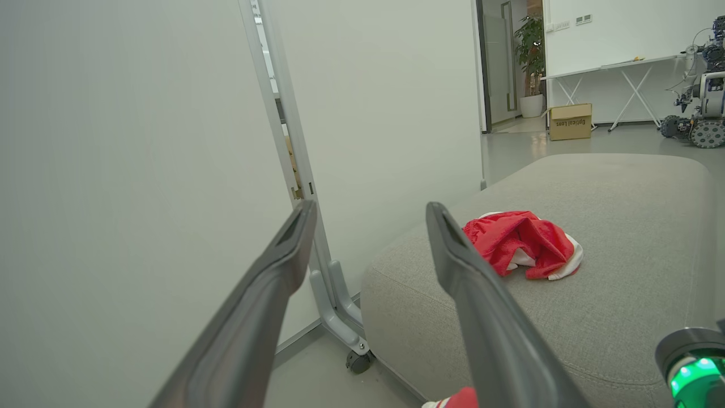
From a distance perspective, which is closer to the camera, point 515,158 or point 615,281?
point 615,281

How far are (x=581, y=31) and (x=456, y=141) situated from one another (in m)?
3.142

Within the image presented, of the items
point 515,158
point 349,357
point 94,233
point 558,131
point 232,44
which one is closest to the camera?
point 94,233

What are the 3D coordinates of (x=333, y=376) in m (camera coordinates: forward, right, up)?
(0.740, -0.079, -0.490)

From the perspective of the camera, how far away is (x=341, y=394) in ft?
2.252

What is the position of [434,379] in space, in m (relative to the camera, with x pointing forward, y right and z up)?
(0.486, 0.125, -0.328)

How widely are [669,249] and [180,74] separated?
0.978m

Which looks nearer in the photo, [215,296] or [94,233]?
[94,233]

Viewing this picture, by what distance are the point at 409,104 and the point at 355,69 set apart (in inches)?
10.33

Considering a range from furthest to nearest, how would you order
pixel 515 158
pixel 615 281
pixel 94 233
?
1. pixel 515 158
2. pixel 94 233
3. pixel 615 281

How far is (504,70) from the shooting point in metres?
4.634

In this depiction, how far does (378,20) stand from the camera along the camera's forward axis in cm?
89.9

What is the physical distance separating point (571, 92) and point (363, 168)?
3656 mm

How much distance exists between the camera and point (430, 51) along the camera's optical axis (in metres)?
1.070

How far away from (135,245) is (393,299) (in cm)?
54.1

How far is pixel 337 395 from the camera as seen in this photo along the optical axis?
0.686m

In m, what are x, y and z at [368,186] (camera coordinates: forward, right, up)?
(0.942, 0.018, 0.029)

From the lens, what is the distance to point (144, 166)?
0.557 m

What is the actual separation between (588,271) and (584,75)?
3838 millimetres

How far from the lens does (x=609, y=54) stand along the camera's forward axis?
289.9cm

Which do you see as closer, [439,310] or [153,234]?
[439,310]

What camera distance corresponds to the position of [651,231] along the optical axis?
49.5 cm

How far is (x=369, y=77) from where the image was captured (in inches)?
35.34
